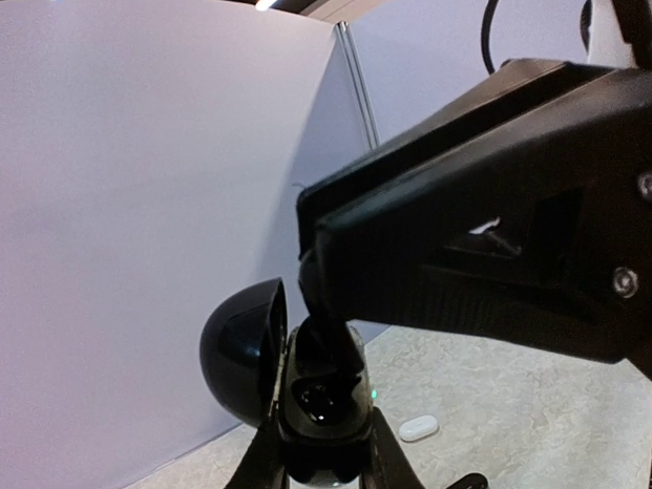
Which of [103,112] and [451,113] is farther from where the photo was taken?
[103,112]

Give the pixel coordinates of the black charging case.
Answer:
[467, 486]

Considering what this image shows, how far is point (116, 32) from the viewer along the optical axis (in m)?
0.53

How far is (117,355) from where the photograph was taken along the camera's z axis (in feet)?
1.75

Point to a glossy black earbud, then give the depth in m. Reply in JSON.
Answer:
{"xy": [321, 398], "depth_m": 0.072}

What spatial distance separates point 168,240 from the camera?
62.0 centimetres

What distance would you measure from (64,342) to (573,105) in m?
0.67

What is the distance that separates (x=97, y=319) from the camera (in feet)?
1.70

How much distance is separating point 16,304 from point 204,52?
61.8 cm

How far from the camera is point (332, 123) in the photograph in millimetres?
929

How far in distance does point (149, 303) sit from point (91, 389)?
0.19 metres

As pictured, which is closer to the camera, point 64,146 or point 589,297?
point 589,297

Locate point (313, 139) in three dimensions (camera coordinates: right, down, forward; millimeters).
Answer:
(-32, -266, 878)

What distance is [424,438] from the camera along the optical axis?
51.3 centimetres

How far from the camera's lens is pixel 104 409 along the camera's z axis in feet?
1.65

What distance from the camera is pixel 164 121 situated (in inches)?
24.23

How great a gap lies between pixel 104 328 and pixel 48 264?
0.480ft

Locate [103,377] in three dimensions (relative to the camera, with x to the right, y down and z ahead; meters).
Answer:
(-0.387, 0.233, 0.512)

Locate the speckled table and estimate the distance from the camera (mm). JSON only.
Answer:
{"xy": [535, 402], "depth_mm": 504}
